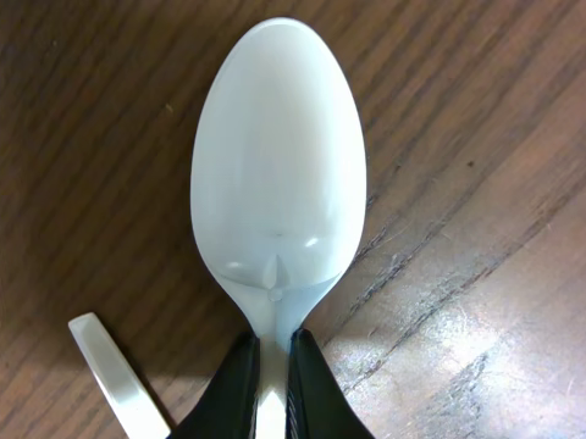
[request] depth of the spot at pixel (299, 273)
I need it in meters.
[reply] 0.088 m
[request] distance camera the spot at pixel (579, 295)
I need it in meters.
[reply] 0.096 m
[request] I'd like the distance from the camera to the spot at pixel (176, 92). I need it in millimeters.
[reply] 83 mm
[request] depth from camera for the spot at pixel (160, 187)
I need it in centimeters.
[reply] 8.7 cm
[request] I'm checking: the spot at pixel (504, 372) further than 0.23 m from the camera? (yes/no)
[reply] no
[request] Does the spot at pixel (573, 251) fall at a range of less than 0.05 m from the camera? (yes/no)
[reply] no
